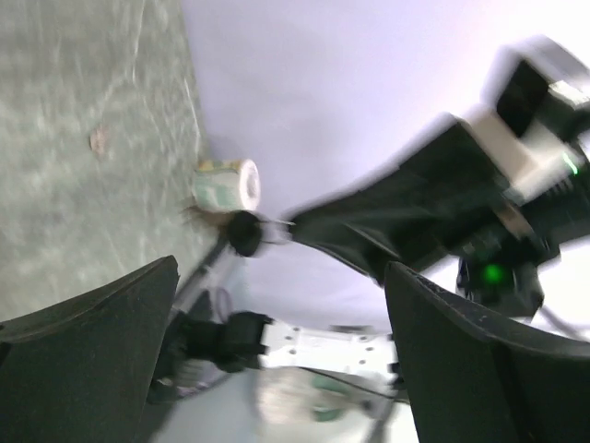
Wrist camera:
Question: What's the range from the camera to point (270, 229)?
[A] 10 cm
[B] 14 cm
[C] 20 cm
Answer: [C] 20 cm

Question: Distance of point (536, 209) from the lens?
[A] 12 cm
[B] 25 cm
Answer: [B] 25 cm

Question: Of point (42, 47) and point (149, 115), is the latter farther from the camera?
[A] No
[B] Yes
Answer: [B] Yes

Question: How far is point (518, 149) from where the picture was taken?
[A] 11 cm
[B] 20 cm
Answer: [B] 20 cm

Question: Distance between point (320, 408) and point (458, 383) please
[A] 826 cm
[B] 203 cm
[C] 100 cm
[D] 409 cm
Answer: [C] 100 cm

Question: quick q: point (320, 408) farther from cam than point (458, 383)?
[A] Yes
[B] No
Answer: [A] Yes

